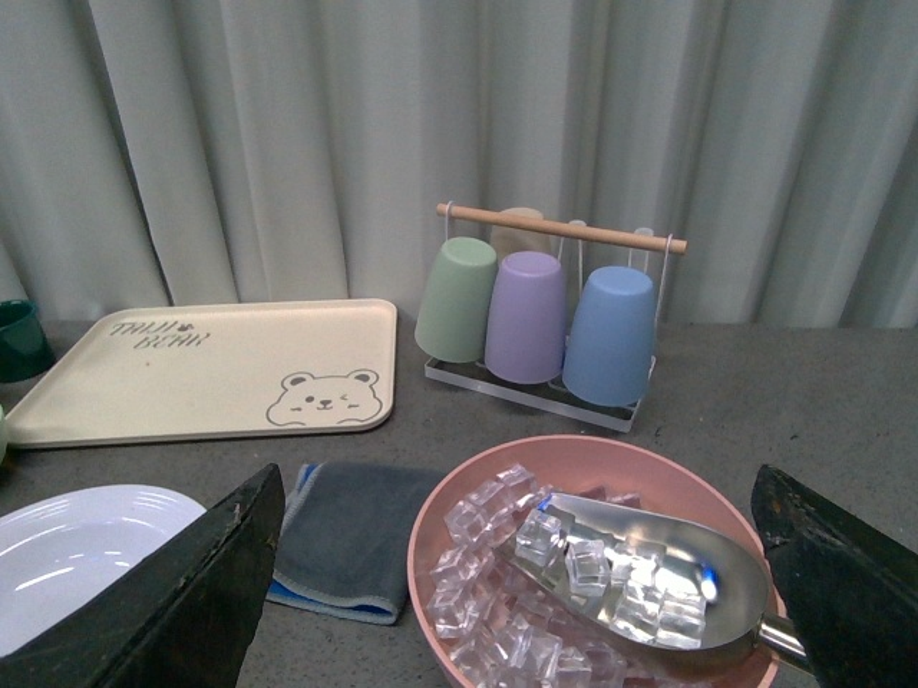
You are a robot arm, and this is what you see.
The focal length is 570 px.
If the metal scoop seen at [623, 523] switched sides relative to the gripper, would it end up on the camera's right?
no
If the gripper slid straight sideways into the metal scoop seen at [623, 523], which side of the metal scoop seen at [623, 523], as the camera sees it, would not take the hit, right or left?
right
